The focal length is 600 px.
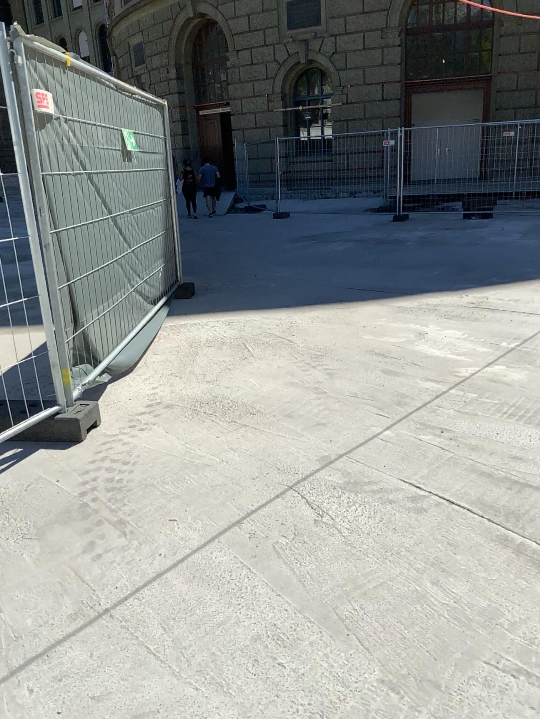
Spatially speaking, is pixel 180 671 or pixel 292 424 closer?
pixel 180 671

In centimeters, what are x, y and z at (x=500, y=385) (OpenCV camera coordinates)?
(143, 17, 374)

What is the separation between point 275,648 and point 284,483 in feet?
3.12

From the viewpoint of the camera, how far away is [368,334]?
486 centimetres

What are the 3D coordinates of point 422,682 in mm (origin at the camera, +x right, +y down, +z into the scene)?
(415, 896, 1649)

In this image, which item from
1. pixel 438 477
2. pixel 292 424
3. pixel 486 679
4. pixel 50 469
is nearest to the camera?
pixel 486 679

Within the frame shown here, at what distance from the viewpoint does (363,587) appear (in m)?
2.02

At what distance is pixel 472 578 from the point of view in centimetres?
204

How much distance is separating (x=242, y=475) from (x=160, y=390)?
4.02 feet

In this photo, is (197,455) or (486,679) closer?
(486,679)

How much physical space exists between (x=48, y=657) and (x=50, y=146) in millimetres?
2481

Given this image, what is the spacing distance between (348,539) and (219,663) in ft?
2.35

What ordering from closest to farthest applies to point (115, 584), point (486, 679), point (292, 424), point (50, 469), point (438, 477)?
point (486, 679) → point (115, 584) → point (438, 477) → point (50, 469) → point (292, 424)

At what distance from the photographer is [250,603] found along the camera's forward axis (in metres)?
1.97

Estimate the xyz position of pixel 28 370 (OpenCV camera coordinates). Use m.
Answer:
(-1.66, 0.09, 4.09)

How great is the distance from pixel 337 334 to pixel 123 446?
2313 mm

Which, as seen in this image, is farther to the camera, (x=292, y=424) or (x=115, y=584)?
(x=292, y=424)

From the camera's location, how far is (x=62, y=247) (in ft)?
10.8

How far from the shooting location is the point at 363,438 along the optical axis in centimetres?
310

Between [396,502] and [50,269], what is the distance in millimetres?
2161

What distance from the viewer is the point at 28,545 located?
233 cm

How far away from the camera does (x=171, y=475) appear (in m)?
2.78

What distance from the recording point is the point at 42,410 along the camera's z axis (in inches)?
137
